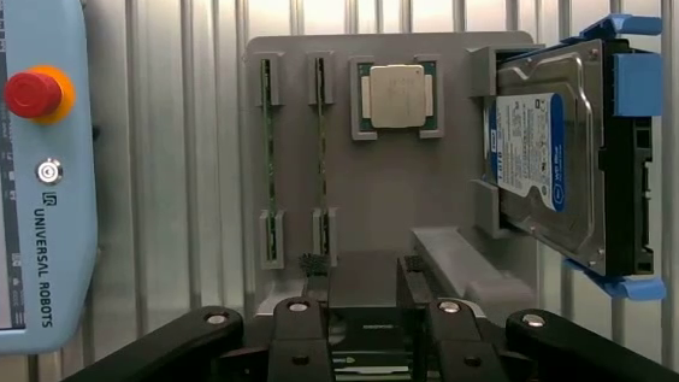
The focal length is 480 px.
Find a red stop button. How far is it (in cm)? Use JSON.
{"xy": [30, 92], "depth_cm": 28.3}
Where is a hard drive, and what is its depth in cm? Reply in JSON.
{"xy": [568, 115], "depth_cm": 22.1}
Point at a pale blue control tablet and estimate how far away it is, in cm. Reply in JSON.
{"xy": [28, 209], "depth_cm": 30.6}
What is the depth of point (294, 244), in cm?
34.0
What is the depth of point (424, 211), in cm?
34.5
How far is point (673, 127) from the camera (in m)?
0.358
